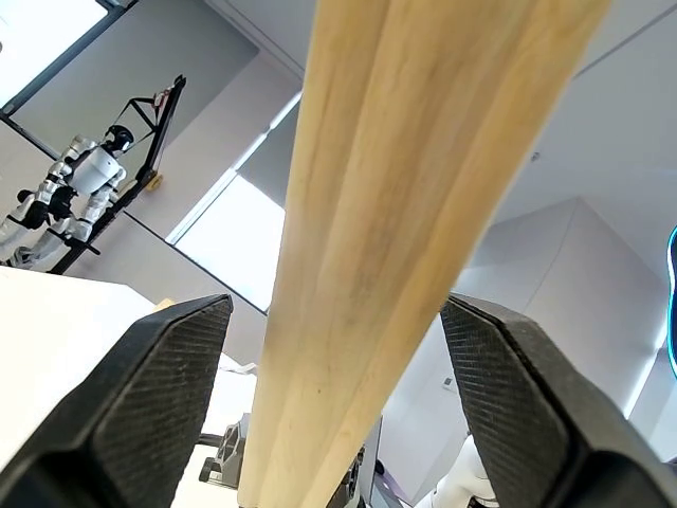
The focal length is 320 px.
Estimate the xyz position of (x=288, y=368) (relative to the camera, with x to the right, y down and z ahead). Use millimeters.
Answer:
(-15, 27, 96)

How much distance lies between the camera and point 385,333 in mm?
80

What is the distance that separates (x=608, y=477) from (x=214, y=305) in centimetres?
8.6

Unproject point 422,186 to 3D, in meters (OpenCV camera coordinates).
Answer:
(0.016, -0.018, 0.063)

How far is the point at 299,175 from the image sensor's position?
0.234 feet

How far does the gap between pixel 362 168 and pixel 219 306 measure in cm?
5.5

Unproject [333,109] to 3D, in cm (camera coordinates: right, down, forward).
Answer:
(-0.1, -3.2, 6.2)

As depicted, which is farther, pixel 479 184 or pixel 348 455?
pixel 348 455

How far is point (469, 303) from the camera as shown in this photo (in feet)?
0.271

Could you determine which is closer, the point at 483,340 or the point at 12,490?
the point at 12,490

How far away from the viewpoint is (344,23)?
57 mm

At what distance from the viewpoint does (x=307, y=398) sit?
9.7 centimetres

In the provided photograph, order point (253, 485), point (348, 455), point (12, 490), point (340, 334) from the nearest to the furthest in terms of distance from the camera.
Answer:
point (12, 490) < point (340, 334) < point (348, 455) < point (253, 485)

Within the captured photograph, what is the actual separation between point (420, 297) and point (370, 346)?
0.019m

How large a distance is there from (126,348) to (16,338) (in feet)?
2.046

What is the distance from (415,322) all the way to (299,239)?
35 millimetres

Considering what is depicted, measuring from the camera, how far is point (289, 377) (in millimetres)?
97

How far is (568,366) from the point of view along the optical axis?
58 millimetres

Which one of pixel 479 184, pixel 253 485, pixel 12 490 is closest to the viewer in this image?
pixel 12 490

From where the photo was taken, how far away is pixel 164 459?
0.065m

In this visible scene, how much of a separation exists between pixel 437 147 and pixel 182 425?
0.080 metres

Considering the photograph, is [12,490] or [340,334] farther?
[340,334]

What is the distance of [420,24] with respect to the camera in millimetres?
54
